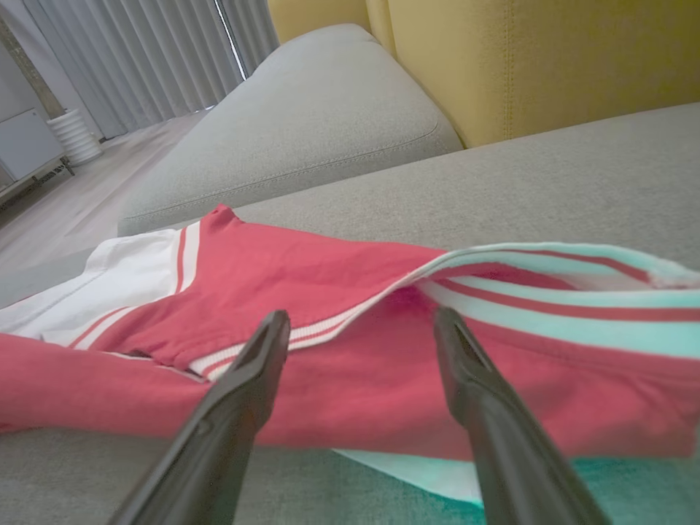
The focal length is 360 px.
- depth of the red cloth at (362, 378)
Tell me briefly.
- The distance between the lens and the red cloth at (362, 378) is 120 millimetres.
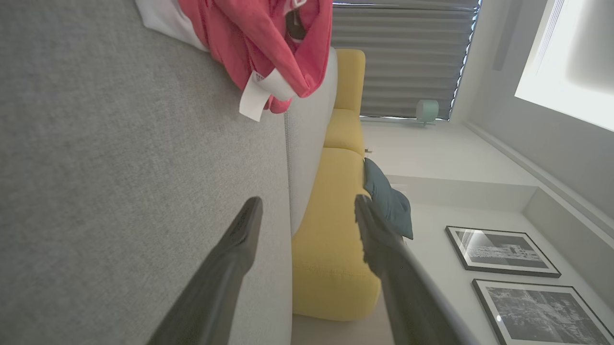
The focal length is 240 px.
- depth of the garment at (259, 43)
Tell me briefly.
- The distance between the lens and the garment at (259, 43) is 147 millimetres.
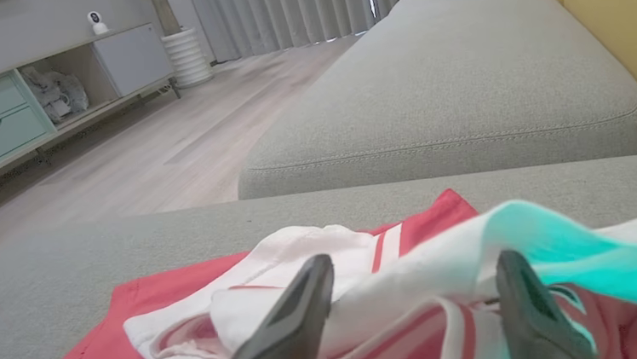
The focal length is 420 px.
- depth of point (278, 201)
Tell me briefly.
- The distance between the lens and point (278, 201) is 389 millimetres.
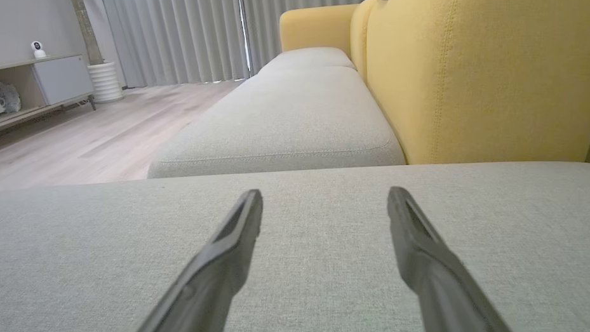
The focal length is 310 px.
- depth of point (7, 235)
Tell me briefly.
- The distance between the lens and point (7, 235) is 378 millimetres.
